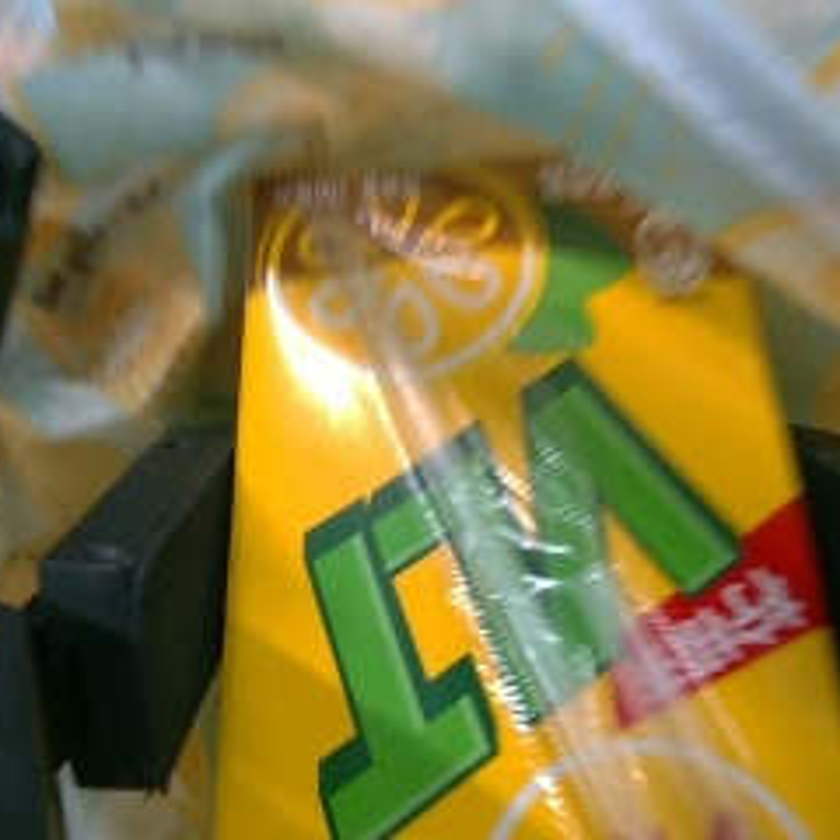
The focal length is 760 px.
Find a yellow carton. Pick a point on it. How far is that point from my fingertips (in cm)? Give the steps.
Where the fingertips would meet: at (495, 477), depth ~ 11.2 cm
Yellow carton: at (533, 652), depth ~ 8.1 cm
Forward = object depth - fingertip depth = 8.1 - 11.2 = -3.1 cm
Right of the fingertips ~ 0.2 cm
Down from the fingertips ~ 1.7 cm
Distance = sqrt(forward**2 + right**2 + down**2) = sqrt((-3.1)**2 + 0.2**2 + 1.7**2) = 3.5 cm
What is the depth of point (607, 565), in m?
0.084
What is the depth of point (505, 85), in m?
0.087
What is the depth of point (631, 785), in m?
0.077
